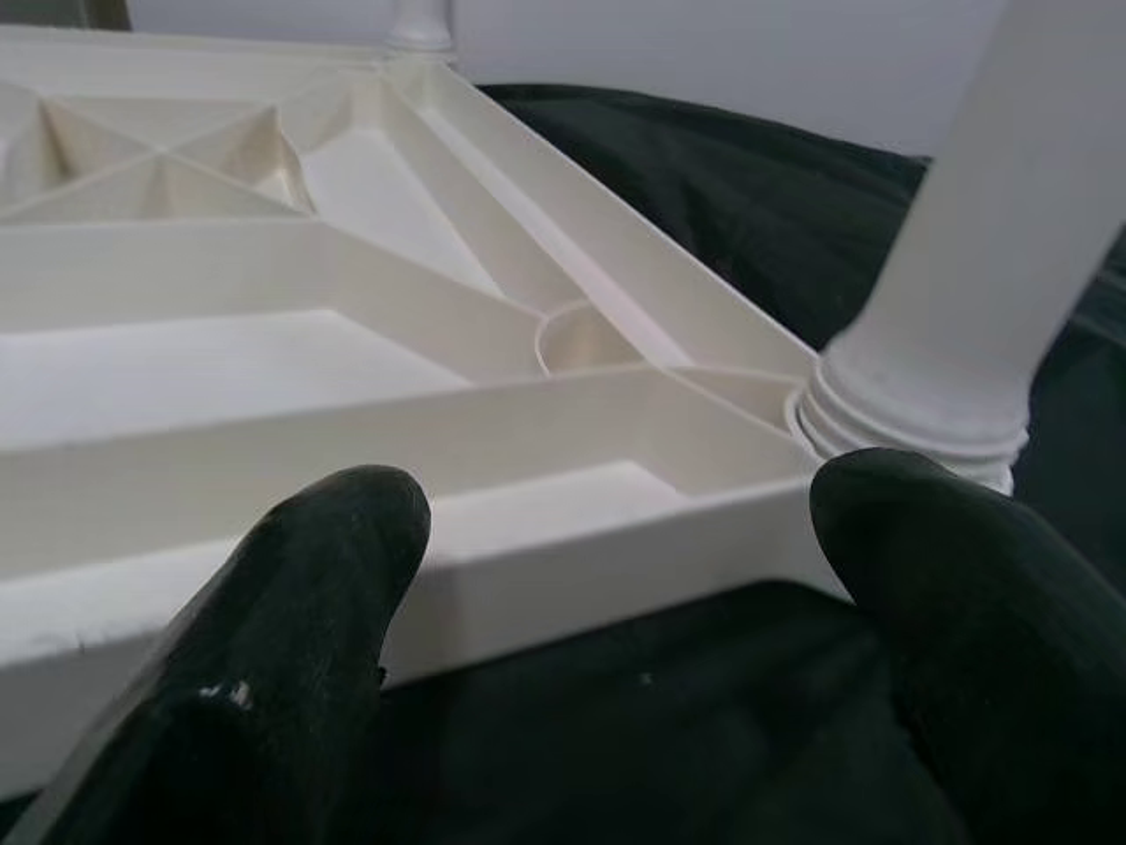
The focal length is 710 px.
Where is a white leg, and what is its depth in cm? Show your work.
Pixel: (419, 30)
Edges: (393, 27), (449, 27)
Apparent span = 449 - 393 = 56 px
Real span ~ 3.6 cm
Depth = focal length * real span / apparent span = 710 * 3.6 / 56 = 45.6 cm
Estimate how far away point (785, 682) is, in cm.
13.6
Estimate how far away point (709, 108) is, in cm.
52.3
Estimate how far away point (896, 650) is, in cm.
8.1
